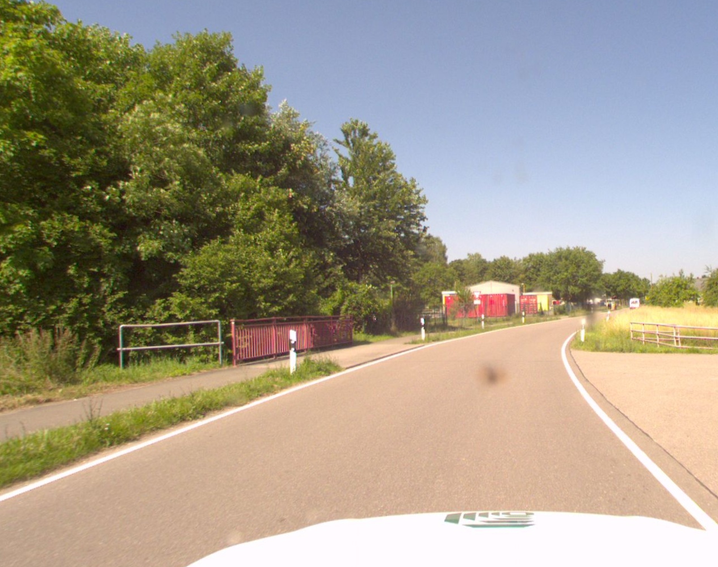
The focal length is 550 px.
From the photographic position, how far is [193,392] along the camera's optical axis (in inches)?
397

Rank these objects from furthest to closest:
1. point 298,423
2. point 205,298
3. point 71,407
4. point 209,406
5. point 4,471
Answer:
point 205,298 → point 71,407 → point 209,406 → point 298,423 → point 4,471

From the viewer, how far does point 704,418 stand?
6477 mm

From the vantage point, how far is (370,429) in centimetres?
693

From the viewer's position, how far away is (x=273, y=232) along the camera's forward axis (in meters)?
20.7

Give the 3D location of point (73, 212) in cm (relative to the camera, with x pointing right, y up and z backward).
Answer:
(-816, 205, -1892)

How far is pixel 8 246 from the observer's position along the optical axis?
16.6 m

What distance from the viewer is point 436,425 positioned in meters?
6.93

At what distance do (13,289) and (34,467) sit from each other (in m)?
13.7

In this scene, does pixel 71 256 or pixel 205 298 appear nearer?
pixel 71 256

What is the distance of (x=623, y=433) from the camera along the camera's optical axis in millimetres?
5939

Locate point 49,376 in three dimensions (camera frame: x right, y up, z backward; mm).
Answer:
(-5652, -1775, -12025)

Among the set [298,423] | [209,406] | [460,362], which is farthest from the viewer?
[460,362]

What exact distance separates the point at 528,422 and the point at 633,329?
22.1m

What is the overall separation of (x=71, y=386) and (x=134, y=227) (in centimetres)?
930

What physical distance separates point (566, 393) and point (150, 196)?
14480 mm

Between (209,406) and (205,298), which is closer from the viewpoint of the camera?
(209,406)

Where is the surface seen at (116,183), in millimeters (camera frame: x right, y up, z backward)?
(-7080, 2977, -19095)

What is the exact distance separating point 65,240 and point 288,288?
20.2 feet

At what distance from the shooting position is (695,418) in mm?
6557

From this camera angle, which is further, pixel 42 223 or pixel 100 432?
pixel 42 223

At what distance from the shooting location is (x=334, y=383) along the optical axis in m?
11.7

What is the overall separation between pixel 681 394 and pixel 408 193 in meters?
26.1
